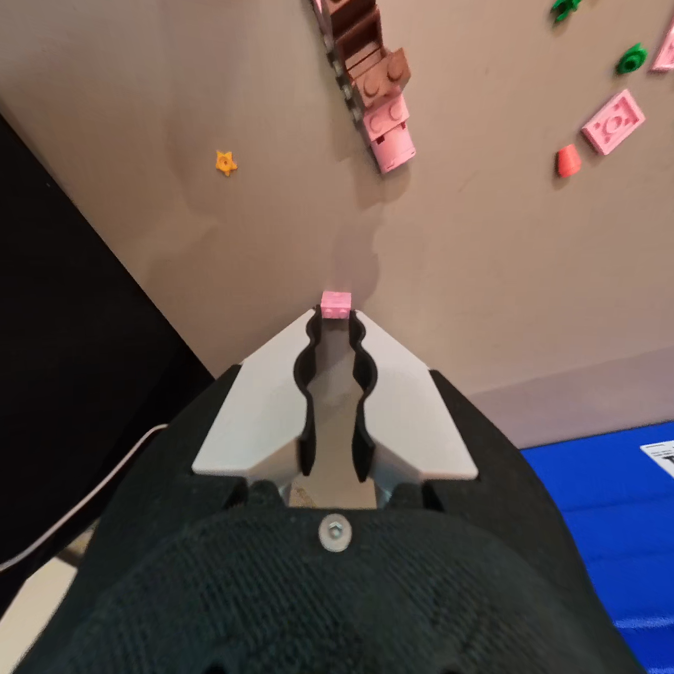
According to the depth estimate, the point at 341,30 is 9.4 cm from the camera.
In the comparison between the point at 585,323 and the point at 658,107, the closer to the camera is the point at 658,107.
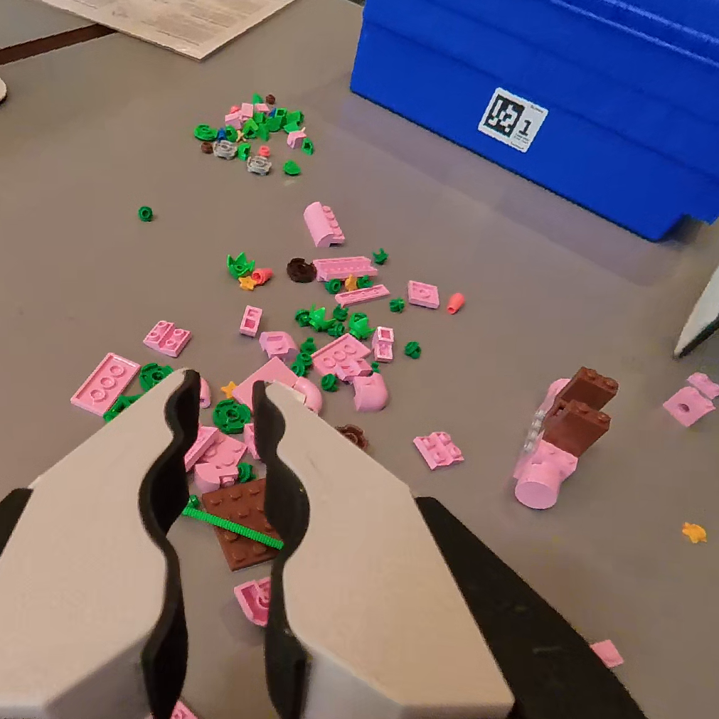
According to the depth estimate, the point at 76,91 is 39.6 cm from the camera.
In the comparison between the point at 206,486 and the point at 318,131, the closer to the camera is the point at 206,486.
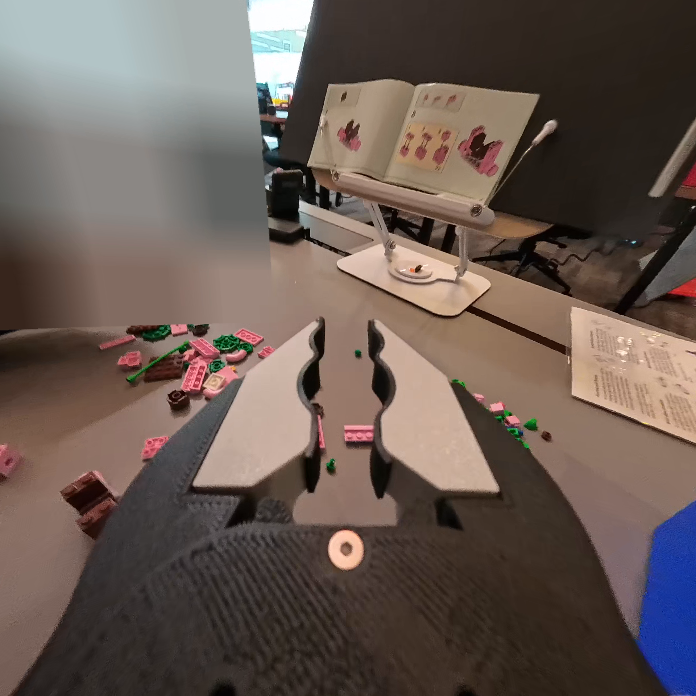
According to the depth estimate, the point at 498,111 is 29.3 cm from the camera.
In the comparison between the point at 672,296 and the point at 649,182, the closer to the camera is the point at 649,182.
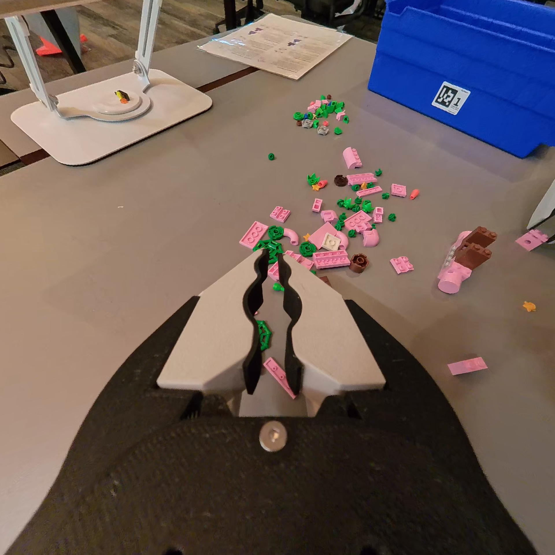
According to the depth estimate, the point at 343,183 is 27.7 cm from the camera.
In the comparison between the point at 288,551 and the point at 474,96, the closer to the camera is the point at 288,551.
